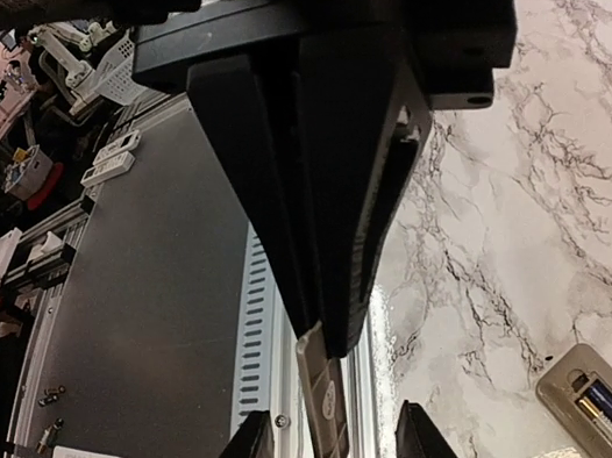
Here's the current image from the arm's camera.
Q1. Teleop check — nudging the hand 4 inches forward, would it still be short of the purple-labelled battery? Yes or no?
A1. no

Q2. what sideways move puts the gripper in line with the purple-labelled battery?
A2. right 6.5 inches

